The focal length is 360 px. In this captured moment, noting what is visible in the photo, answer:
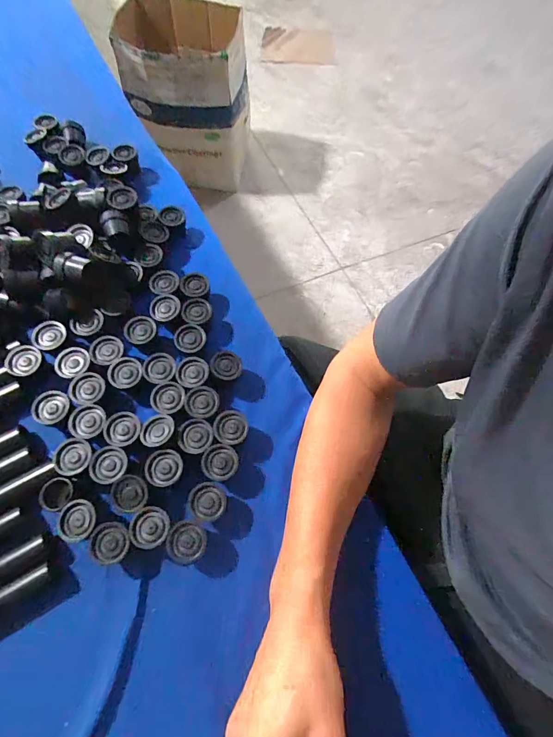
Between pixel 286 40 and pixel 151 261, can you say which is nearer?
pixel 151 261

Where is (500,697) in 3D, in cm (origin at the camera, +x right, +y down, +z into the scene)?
(23.1, 33.9, 37.4)

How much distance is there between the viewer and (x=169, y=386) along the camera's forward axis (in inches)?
15.23

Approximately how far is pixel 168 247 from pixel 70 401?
0.222m

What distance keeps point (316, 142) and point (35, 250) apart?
151.2cm

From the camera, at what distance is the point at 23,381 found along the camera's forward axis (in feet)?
1.269

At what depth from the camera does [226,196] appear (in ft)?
4.618

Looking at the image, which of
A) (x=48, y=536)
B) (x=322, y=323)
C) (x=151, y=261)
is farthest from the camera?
(x=322, y=323)

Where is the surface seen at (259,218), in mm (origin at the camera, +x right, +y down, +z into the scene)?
(-68, -587, 1420)

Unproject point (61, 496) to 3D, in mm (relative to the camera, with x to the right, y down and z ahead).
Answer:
(-212, 126, 358)

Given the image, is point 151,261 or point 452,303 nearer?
point 452,303

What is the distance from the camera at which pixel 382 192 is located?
60.98 inches

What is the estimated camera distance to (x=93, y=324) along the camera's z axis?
40.9 centimetres

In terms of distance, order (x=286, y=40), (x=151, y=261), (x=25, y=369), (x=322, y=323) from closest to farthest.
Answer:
(x=25, y=369), (x=151, y=261), (x=322, y=323), (x=286, y=40)

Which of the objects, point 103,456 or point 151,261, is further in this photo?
point 151,261

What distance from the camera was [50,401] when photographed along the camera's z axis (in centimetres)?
37.2

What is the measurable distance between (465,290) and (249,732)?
1.076 ft

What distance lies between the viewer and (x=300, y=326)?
1315mm

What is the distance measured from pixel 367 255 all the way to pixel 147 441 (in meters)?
1.219

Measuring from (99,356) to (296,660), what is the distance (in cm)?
33.2

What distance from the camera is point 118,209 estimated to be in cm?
43.6

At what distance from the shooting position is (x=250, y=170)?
1.391 meters

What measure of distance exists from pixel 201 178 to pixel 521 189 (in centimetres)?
133.5
